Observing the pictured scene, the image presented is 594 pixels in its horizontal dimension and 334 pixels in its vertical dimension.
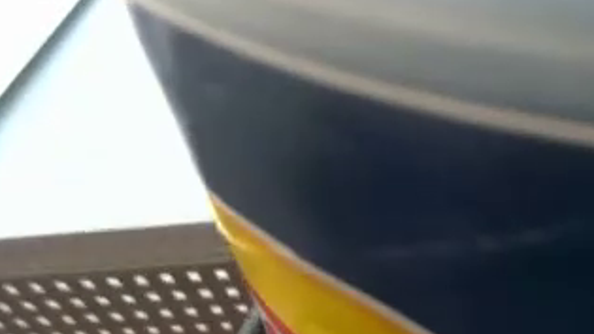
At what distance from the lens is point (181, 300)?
236 mm

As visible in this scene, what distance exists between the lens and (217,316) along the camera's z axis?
0.240m

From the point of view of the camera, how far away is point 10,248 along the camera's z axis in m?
0.252

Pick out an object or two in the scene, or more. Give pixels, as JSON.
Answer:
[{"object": "can", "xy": [568, 280]}]

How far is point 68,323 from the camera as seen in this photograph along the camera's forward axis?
25.3cm

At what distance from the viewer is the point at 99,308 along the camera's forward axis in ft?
0.801

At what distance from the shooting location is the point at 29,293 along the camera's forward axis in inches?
9.69
